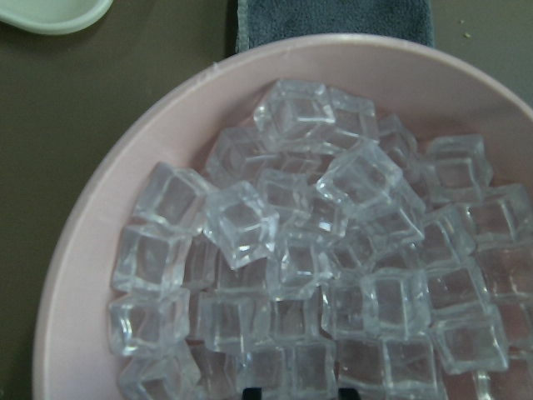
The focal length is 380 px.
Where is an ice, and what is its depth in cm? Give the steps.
Location: (241, 225)
Endpoints: (216, 192), (267, 256)
Span in the image = √((267 - 216)² + (256 - 192)²) = 82 px
True span ≈ 3.4 cm
Distance from the camera = focal length × true span / span in the image = 380 × 3.4 / 82 = 15.8 cm
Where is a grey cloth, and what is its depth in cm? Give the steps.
Location: (267, 21)
Endpoints: (238, 25), (431, 25)
Span in the image = 431 - 238 = 193 px
True span ≈ 12.0 cm
Distance from the camera = focal length × true span / span in the image = 380 × 12.0 / 193 = 23.6 cm
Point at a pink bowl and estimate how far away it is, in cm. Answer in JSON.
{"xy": [439, 95], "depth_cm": 14.8}
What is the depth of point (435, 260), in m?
0.172
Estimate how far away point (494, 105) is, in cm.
14.4
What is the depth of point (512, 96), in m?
0.139
